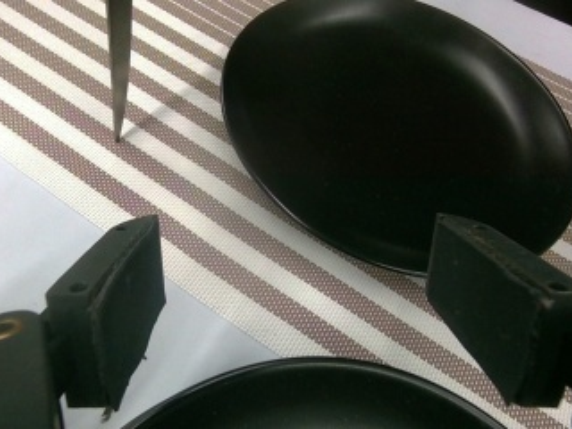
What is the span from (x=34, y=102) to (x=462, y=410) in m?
0.255

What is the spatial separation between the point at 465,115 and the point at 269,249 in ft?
0.532

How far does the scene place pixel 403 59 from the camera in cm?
27.5

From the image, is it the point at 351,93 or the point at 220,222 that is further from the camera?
the point at 351,93

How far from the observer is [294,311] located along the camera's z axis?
18.5cm

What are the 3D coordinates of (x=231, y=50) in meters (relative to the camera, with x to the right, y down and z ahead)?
(-0.032, -0.094, 0.222)

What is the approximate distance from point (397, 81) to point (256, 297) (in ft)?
0.578

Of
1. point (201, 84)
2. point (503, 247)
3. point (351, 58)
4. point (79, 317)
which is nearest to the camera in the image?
point (79, 317)

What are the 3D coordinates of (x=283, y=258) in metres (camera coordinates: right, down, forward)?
(-0.002, 0.022, 0.197)

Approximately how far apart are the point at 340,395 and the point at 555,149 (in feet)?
0.657

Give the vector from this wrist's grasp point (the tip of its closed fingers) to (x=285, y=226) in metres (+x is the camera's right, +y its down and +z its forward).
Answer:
(-0.002, -0.001, 0.092)

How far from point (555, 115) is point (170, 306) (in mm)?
253

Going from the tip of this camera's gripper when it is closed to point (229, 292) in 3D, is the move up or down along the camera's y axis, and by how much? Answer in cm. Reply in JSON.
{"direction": "down", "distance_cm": 2.9}

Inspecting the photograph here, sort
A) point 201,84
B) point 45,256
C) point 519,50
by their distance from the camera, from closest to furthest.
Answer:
point 45,256 < point 201,84 < point 519,50

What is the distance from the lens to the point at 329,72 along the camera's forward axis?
0.842ft

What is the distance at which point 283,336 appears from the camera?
0.178 m

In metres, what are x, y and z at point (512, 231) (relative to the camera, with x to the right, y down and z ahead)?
(0.118, 0.009, 0.211)

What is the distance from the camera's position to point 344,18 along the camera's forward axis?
0.274 metres

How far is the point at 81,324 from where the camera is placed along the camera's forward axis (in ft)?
0.202

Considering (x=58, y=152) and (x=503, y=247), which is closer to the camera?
(x=503, y=247)

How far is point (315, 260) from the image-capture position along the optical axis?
20.0 cm

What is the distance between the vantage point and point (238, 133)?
0.646 ft

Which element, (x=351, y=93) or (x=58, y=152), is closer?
(x=58, y=152)

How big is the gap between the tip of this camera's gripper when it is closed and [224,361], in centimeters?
8.3

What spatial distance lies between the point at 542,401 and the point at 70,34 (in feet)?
0.954

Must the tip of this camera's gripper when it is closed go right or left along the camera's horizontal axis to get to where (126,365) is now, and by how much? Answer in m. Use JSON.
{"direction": "left", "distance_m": 0.033}

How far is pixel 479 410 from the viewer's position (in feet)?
0.474
